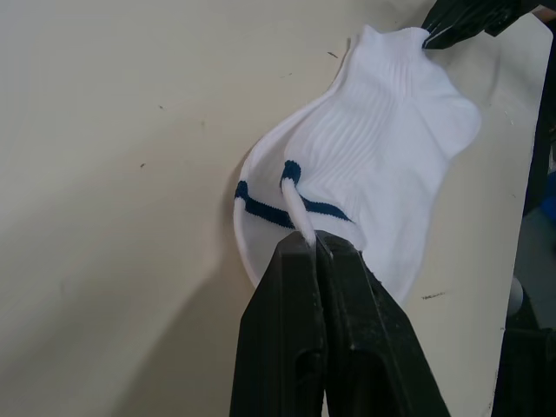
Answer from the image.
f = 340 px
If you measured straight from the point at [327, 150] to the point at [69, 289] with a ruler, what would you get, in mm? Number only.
106
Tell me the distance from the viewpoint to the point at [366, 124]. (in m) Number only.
0.172
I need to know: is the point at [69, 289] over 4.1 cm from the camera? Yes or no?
Yes
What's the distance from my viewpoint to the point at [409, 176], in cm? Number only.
17.2
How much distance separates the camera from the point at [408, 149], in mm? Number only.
181
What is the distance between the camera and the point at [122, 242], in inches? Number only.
4.3
